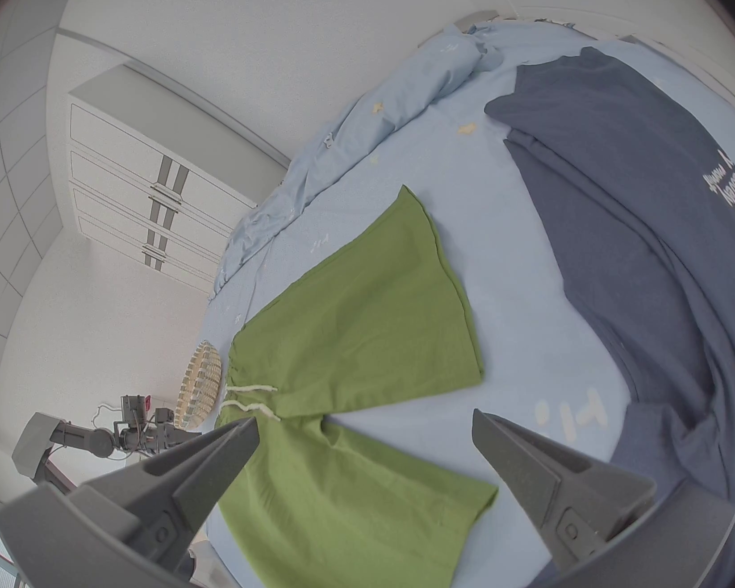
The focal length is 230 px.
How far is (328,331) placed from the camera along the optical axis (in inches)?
11.18

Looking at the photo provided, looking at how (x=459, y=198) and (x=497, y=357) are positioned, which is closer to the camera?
(x=497, y=357)

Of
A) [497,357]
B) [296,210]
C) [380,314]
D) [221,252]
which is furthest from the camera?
[221,252]

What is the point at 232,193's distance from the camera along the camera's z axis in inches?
47.35

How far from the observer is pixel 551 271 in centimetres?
15.8

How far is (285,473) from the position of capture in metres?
0.22

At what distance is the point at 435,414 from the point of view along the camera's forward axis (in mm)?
171

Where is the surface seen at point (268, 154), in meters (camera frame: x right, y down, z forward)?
(-0.714, -1.027, 1.462)

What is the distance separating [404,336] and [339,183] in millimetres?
462

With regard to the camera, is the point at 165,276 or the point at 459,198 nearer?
the point at 459,198

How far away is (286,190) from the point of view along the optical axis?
0.68 metres

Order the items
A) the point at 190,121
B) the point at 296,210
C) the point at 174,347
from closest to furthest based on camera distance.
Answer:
1. the point at 296,210
2. the point at 190,121
3. the point at 174,347

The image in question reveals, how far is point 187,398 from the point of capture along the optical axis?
58.5 cm

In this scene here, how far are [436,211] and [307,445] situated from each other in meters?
0.31

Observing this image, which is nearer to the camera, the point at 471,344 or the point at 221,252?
the point at 471,344

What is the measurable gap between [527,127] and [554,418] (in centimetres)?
29.6

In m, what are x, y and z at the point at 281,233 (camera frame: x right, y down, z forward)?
(-0.268, -0.190, 0.688)

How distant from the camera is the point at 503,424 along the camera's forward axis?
70 millimetres

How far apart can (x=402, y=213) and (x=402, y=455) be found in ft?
0.89

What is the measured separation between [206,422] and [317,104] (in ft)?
5.57

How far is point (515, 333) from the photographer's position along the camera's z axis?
0.16m

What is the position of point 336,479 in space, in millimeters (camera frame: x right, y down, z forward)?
(-26, 165, 169)

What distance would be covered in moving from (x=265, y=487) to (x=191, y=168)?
4.996 feet
